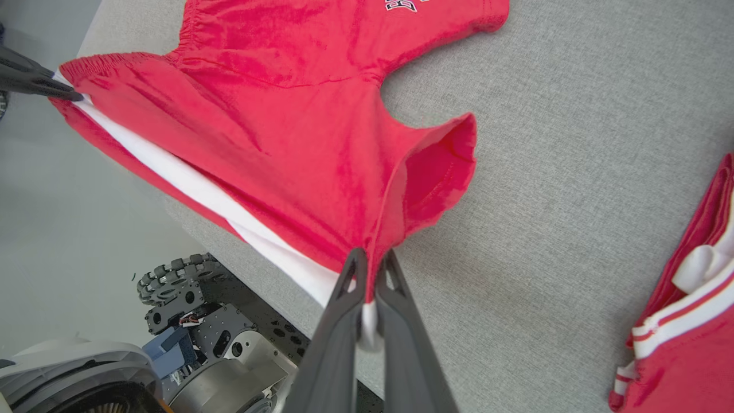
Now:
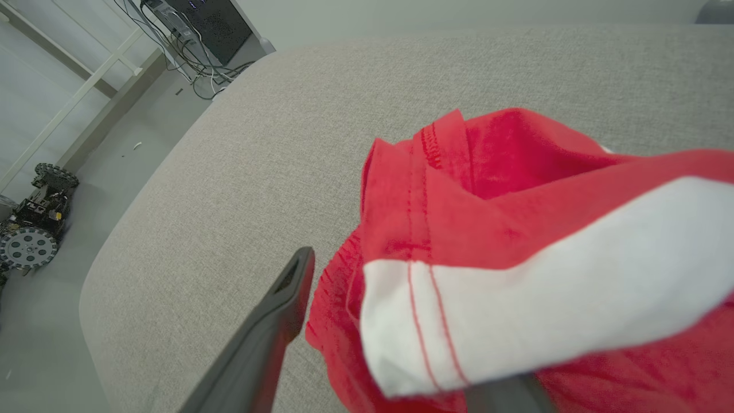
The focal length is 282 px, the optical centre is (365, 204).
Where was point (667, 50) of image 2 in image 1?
out of view
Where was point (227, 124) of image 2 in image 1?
out of view
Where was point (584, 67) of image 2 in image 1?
out of view
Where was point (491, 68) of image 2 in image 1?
out of view
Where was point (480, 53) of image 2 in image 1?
out of view
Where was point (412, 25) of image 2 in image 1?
out of view
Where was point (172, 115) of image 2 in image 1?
out of view
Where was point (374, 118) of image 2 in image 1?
out of view
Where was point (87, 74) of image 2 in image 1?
out of view
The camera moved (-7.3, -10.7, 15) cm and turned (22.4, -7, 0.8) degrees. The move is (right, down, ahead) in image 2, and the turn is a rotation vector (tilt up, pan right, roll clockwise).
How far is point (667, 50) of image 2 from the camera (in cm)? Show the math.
In image 1: out of view, so can't triangulate
Depth ~ 18.9 cm
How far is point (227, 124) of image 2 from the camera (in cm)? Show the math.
In image 1: out of view, so can't triangulate
Depth ~ 40.0 cm
